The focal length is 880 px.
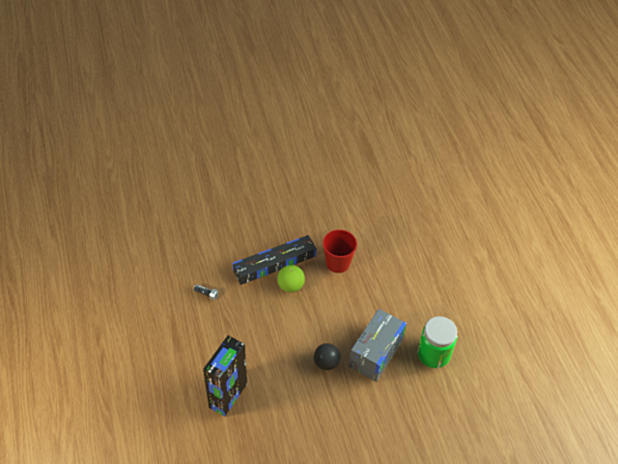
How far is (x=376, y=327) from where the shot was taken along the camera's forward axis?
182.4 centimetres

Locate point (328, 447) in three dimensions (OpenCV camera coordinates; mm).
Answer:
(39, 427, 1742)

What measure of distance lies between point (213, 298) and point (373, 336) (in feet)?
1.20

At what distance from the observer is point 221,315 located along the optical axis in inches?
75.44

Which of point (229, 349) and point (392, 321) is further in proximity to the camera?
point (392, 321)

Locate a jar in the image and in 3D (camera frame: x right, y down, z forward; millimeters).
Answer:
(436,342), at (259, 223, 1772)

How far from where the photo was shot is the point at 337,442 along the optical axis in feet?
5.74

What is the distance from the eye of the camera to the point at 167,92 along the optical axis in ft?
7.62

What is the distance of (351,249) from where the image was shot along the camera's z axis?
1.98 metres

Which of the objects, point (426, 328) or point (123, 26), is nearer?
point (426, 328)

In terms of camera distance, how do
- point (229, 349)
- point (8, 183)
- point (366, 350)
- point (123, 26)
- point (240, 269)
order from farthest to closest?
point (123, 26) → point (8, 183) → point (240, 269) → point (366, 350) → point (229, 349)

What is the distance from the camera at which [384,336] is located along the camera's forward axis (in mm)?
1811

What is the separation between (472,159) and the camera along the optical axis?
2.21m

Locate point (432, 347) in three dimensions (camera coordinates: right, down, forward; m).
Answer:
(0.251, 0.235, 1.787)

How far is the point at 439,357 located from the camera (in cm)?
180.8

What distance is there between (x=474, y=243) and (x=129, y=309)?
2.638 feet

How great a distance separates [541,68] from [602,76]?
0.544ft

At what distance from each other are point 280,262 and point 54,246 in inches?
20.63
